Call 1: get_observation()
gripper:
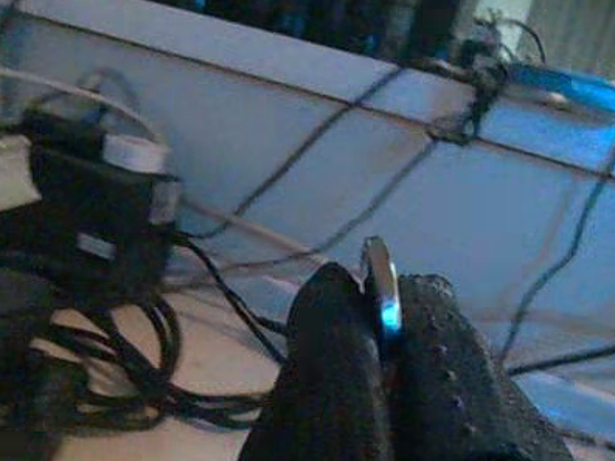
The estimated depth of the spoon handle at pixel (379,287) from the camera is 3.2 inches.
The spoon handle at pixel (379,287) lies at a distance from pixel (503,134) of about 16.9 inches.
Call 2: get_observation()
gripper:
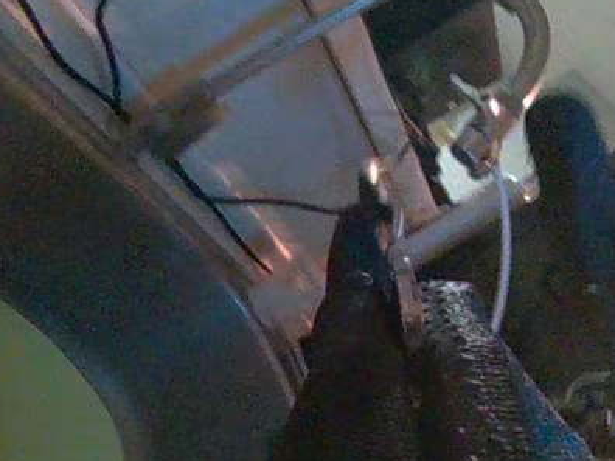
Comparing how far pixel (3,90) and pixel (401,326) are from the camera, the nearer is pixel (401,326).
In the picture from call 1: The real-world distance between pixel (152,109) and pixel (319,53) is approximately 6.4 inches.
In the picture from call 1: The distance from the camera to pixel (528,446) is 2.4 inches.
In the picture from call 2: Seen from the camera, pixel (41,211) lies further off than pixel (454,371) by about 17.1 inches.
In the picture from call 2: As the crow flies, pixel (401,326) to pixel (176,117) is 18.4 inches.
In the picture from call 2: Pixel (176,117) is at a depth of 20.4 inches.
